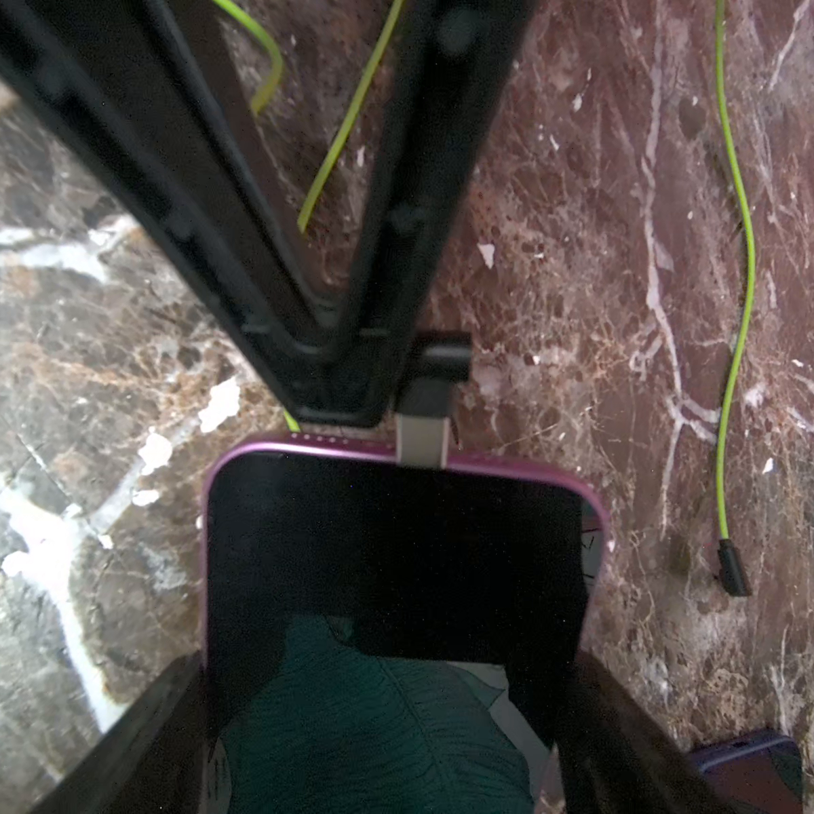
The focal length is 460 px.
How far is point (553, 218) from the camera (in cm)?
16.6
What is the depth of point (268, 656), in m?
0.086
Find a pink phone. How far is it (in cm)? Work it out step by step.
Pixel: (401, 586)
Edges: (202, 623), (583, 623)
Apparent size = 583 - 202 = 381 px
True size ~ 6.9 cm
Distance from the camera = focal length * true size / apparent size = 460 * 6.9 / 381 = 8.3 cm
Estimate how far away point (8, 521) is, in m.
0.109
